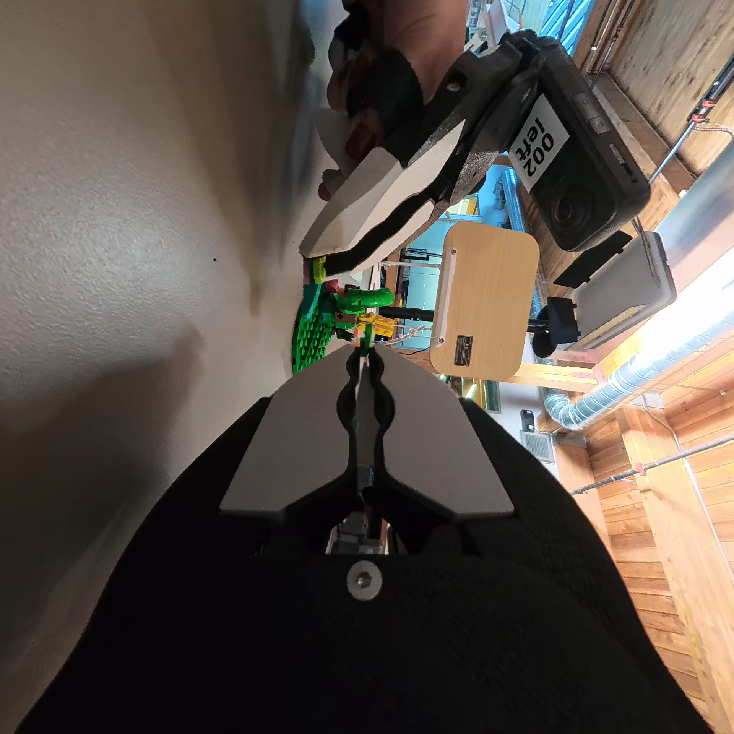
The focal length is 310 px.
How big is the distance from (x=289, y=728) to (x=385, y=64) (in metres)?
0.194

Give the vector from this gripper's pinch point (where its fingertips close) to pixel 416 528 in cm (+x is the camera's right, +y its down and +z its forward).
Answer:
(1.2, 4.5, -7.4)

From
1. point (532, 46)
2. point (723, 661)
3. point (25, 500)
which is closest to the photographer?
point (25, 500)

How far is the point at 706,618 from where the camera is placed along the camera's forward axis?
7.059 feet

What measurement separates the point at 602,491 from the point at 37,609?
4.807 metres

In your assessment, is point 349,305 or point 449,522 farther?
point 349,305

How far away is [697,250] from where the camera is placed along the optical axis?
2042 millimetres

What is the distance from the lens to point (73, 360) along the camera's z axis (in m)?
0.063

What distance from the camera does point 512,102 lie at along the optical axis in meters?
0.151

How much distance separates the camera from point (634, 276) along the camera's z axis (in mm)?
762

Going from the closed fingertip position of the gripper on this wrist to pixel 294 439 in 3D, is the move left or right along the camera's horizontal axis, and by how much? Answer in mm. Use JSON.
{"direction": "left", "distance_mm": 19}

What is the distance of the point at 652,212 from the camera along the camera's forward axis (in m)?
3.359

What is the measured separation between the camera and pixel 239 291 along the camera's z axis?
0.124 metres

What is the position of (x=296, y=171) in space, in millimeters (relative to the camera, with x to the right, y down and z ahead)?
(-38, -107, 168)

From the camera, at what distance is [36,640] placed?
62 mm

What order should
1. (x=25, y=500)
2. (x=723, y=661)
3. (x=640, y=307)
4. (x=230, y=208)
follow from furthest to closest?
(x=723, y=661)
(x=640, y=307)
(x=230, y=208)
(x=25, y=500)

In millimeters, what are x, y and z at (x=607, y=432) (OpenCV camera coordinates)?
(2864, 786, 3671)

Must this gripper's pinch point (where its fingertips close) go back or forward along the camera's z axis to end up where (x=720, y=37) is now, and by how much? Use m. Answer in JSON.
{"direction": "forward", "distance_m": 2.740}

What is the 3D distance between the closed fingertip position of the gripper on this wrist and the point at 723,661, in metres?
3.589

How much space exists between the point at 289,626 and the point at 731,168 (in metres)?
2.747

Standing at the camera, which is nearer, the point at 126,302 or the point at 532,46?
the point at 126,302

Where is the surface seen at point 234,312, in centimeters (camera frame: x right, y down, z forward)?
(-5.3, -2.1, 12.2)

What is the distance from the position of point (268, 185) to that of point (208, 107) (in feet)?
0.149

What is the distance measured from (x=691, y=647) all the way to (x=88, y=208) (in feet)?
12.204

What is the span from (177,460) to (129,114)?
0.301 ft

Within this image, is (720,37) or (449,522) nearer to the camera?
(449,522)

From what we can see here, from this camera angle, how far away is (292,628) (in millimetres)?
45
